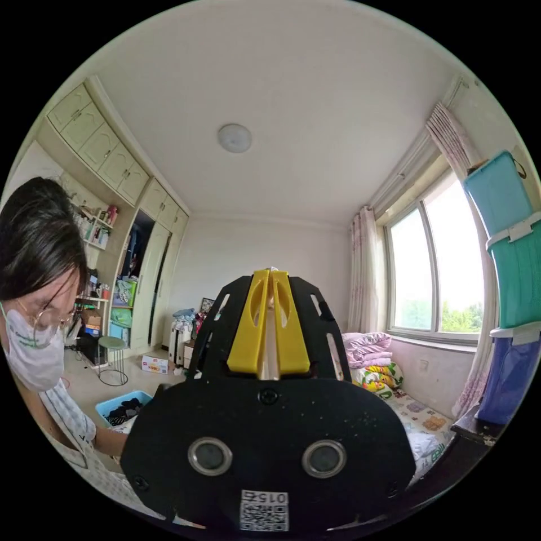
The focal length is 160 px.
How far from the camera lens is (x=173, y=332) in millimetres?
2497

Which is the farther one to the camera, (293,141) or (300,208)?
(300,208)

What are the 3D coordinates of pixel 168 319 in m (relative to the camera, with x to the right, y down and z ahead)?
(-2.358, 0.990, 3.105)

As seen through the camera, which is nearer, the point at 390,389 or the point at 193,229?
the point at 390,389

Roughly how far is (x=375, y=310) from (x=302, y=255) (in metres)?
1.800

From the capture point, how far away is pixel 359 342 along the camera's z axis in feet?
5.071

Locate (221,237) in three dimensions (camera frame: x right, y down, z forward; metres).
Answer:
(-1.154, -0.876, 3.460)

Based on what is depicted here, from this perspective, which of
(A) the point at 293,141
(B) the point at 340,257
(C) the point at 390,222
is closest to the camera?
(A) the point at 293,141

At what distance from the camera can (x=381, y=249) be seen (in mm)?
2562

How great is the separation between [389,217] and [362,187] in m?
0.793

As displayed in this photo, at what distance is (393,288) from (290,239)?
228.6 centimetres

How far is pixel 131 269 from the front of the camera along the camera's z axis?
7.645 feet

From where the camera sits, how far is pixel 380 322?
7.381ft

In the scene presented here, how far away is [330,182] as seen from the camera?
2.290 metres

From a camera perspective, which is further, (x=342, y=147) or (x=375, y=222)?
(x=375, y=222)

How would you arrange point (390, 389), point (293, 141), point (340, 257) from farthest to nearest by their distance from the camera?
point (340, 257) → point (293, 141) → point (390, 389)

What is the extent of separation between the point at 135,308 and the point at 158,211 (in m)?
1.913

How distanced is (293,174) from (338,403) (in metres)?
2.805

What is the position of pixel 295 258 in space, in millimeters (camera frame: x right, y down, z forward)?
(472, -363, 3324)

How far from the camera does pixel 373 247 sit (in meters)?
2.484

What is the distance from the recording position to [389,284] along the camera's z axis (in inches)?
94.22

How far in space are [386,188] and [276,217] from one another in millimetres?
2371

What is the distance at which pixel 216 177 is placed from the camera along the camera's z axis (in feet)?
8.003
